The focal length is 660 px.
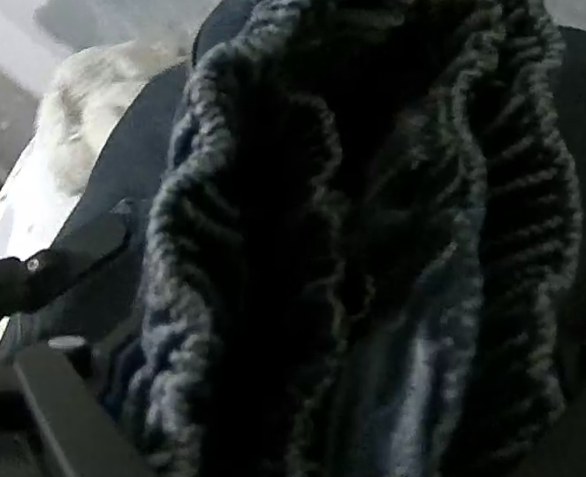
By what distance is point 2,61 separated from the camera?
2.504m

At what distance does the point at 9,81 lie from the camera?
8.276 ft

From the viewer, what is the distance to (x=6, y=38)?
249.0 centimetres

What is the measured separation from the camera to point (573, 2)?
294 mm

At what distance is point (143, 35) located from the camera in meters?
0.995

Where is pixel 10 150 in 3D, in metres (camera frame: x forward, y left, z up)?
(2.523, 1.174, 0.338)

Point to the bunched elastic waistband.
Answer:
[372,114]

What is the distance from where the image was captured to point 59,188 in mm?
811

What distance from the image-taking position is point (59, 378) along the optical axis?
8.6 cm

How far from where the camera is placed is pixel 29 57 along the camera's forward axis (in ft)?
8.301
